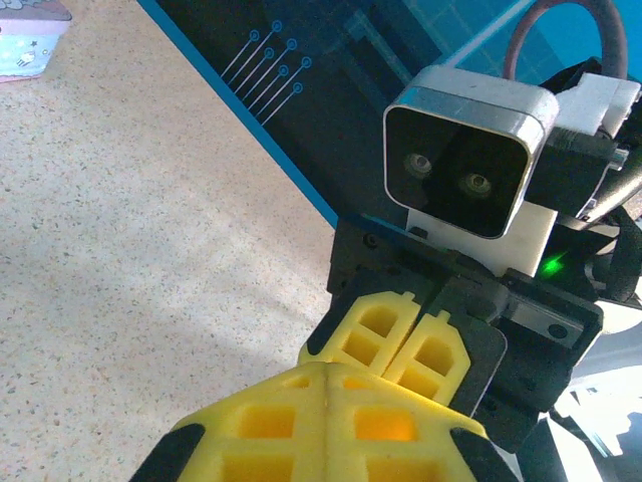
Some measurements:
Q: how far ahead along the gripper direction is the box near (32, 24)
Measure in m.
A: 0.304 meters in the pointing direction.
Q: What's the horizontal offset of the box from the tool tip in this view? Measure in m.
A: For the box: 0.252 meters left.
Q: need the TCP aimed at the box, camera frame up or down?
A: Up, in its own frame.
